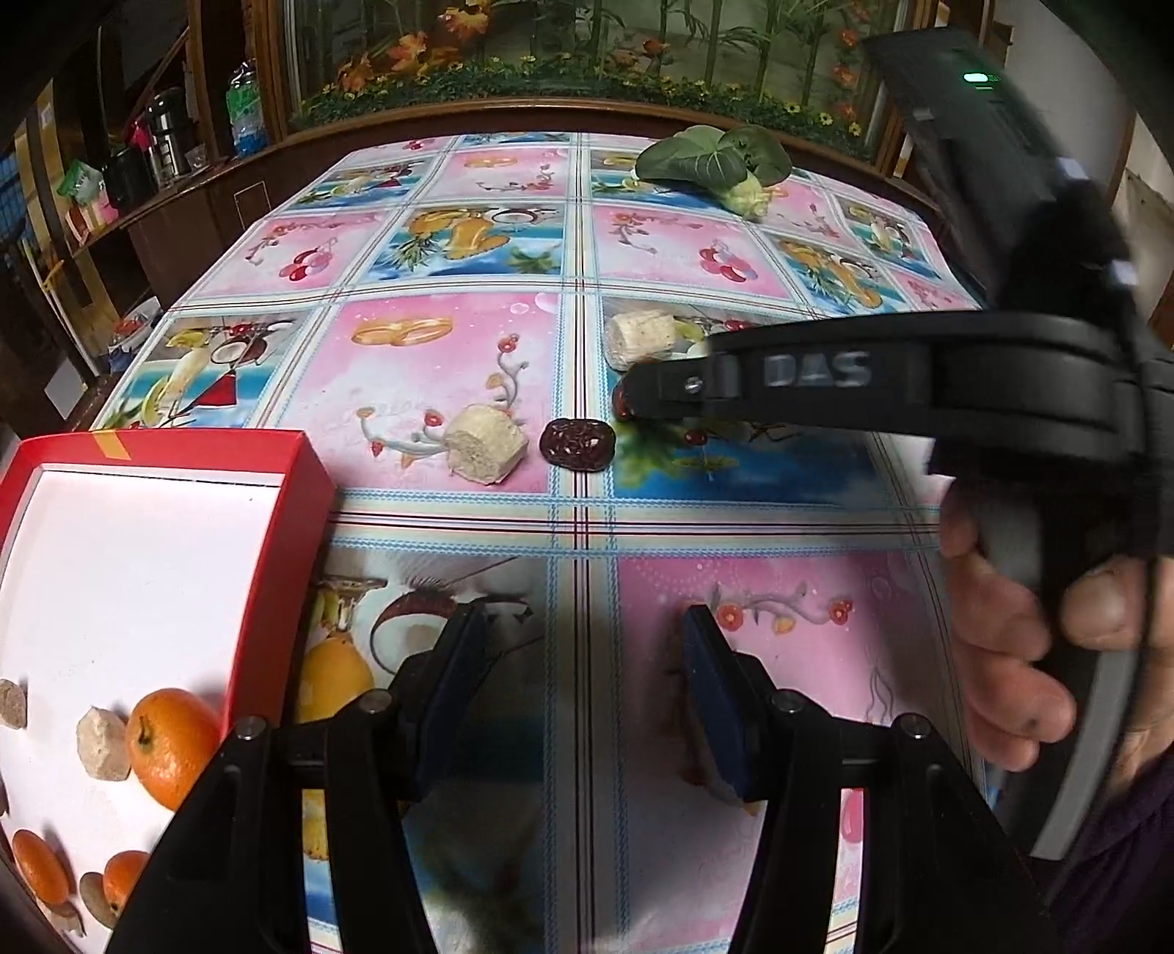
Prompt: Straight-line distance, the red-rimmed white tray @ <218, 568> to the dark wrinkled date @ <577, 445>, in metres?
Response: Approximately 0.134 metres.

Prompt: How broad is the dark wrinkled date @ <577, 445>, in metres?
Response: Maybe 0.018 metres.

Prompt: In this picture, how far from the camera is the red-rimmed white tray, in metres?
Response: Its depth is about 0.115 metres.

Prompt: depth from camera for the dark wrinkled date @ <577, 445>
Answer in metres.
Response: 0.154 metres, roughly.

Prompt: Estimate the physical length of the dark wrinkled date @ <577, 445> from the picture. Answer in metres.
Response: Around 0.026 metres long.

